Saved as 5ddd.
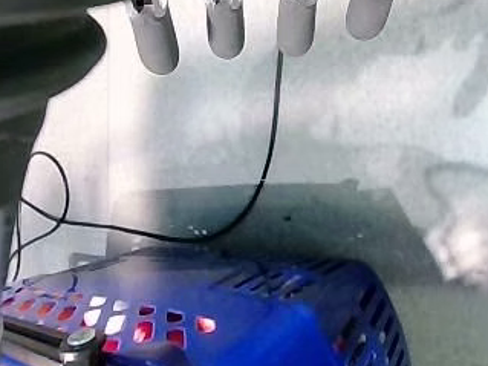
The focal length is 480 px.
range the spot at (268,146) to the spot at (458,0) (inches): 10.2
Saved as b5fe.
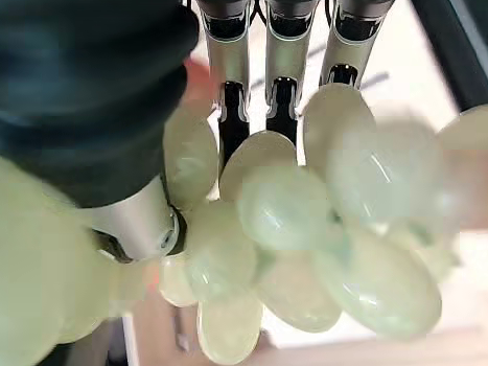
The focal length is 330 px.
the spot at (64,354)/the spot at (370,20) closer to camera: spot at (370,20)
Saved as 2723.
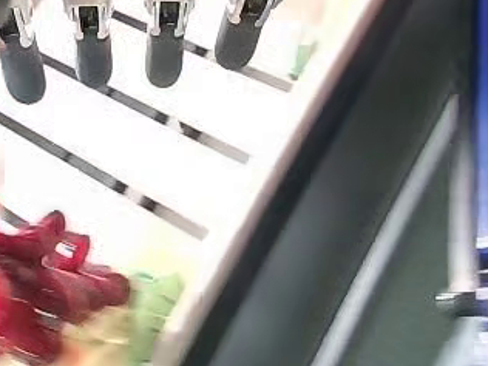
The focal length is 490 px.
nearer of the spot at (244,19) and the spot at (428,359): spot at (244,19)
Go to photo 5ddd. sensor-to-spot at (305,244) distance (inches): 23.7
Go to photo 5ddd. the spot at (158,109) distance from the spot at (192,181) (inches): 4.6
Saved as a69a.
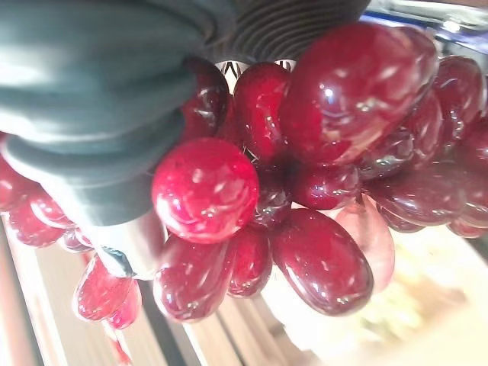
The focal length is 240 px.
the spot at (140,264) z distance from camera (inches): 3.0
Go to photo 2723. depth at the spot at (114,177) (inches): 16.6
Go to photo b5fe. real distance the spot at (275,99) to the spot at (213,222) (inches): 2.8
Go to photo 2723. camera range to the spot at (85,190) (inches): 16.4
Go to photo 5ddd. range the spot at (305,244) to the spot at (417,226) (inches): 5.5
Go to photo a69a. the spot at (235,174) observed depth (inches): 2.4
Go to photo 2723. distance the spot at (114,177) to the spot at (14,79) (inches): 10.8
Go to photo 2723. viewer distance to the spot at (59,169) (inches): 16.7
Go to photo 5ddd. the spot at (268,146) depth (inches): 23.4
